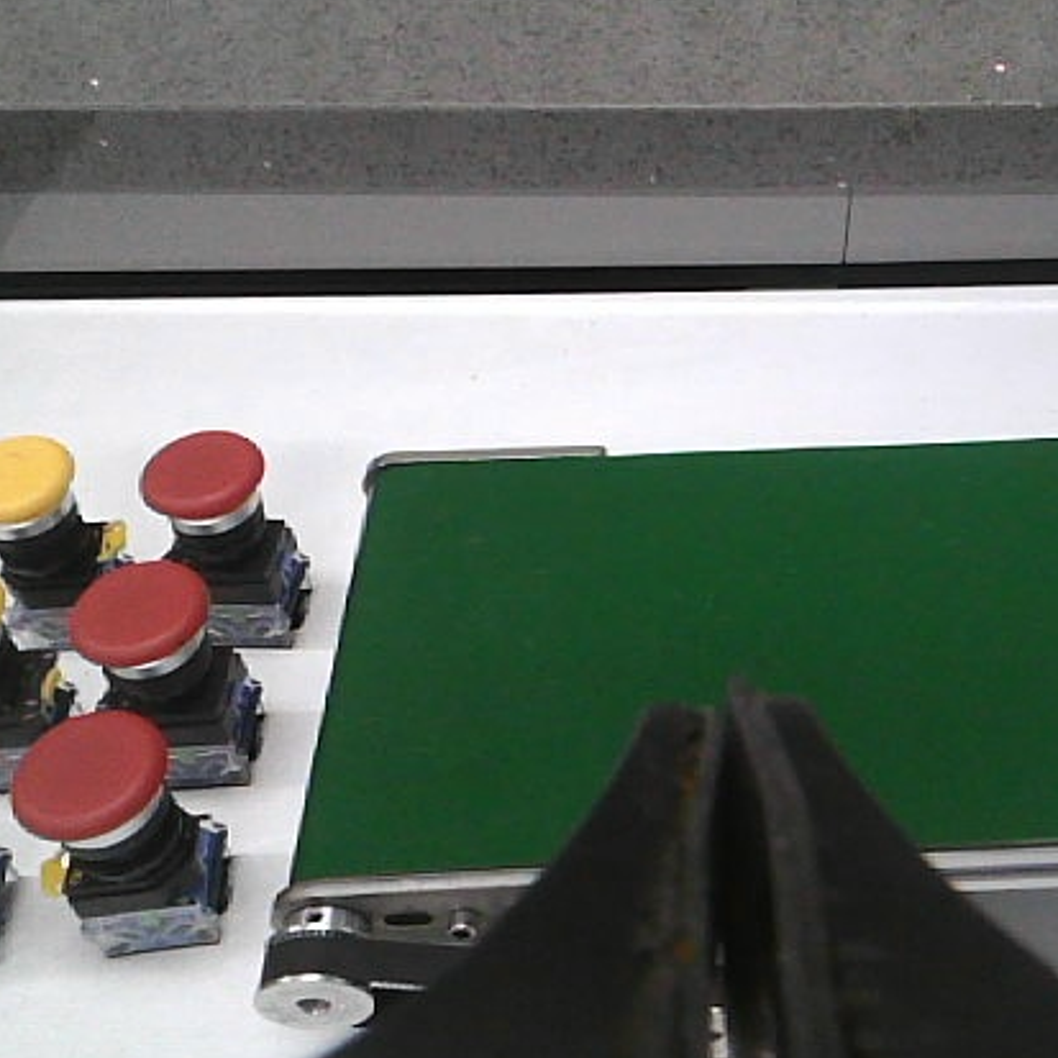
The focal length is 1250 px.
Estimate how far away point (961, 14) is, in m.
0.59
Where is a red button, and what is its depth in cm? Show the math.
Pixel: (206, 475)
Edge pixels: (142, 475), (262, 475)
Apparent span = 262 − 142 = 120 px
Actual span ≈ 3.8 cm
Distance from the camera = focal length × actual span ÷ apparent span = 1250 × 3.8 ÷ 120 = 39.6 cm
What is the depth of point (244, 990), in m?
0.36
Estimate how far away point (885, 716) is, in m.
0.35
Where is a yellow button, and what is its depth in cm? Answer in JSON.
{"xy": [16, 477], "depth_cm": 40.4}
